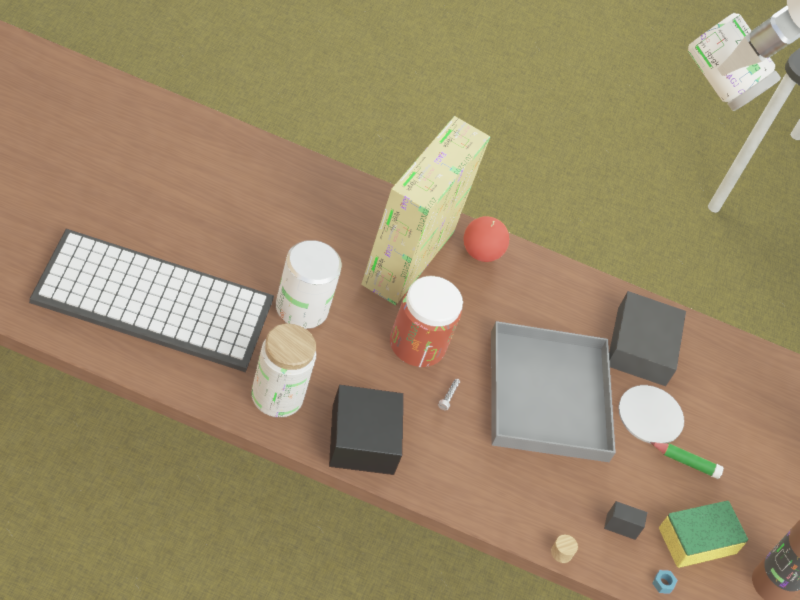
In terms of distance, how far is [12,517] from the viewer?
97.51 inches

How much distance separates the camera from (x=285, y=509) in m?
2.599

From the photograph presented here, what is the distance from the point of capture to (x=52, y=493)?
2.520 m

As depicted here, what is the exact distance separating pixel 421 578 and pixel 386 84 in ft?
4.110

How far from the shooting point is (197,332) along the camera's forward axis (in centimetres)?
190.0

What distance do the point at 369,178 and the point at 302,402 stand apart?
0.429 metres

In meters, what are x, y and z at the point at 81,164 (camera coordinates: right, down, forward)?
(-0.459, -0.195, 2.050)

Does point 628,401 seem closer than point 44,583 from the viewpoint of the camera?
Yes

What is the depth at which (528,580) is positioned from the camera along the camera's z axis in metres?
2.618

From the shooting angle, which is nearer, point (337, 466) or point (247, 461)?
point (337, 466)

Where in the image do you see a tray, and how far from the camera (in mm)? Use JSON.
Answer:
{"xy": [551, 392], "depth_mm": 1981}

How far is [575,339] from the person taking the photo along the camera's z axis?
2.031 meters

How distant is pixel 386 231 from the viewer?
192.4cm

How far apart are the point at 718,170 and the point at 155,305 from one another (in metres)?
1.857

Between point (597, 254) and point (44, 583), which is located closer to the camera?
point (44, 583)

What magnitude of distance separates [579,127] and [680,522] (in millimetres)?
1670

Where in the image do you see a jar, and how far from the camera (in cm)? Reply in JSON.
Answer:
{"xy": [284, 370], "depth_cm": 178.0}

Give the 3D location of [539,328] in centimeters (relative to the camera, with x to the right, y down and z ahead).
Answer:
(19.8, 4.0, 201.6)

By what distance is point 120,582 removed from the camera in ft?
8.030
